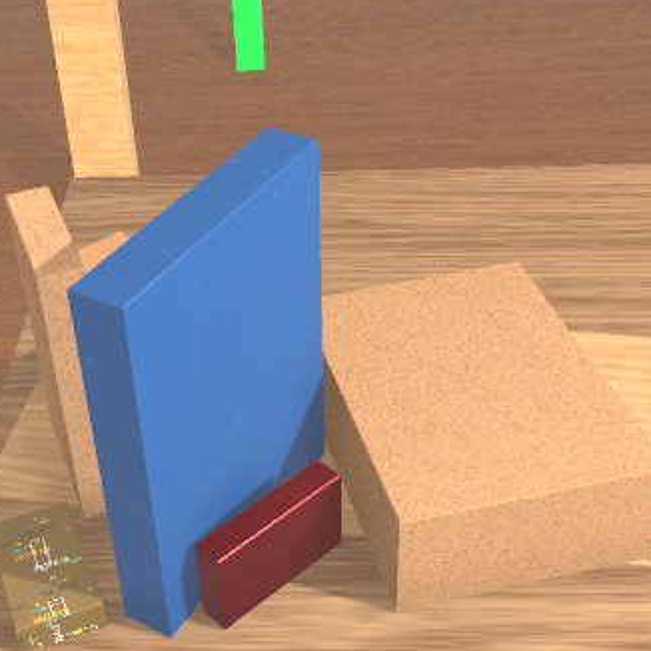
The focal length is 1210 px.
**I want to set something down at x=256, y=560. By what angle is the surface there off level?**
90°

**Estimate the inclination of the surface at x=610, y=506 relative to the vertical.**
0°

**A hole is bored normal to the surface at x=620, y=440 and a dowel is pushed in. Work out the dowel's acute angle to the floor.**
90°

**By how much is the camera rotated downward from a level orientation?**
37°

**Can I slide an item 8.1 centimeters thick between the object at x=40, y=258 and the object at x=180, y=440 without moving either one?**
Nope

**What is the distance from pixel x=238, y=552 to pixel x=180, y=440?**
8.5 centimeters

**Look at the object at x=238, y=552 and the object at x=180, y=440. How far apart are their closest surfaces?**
0.5 centimeters

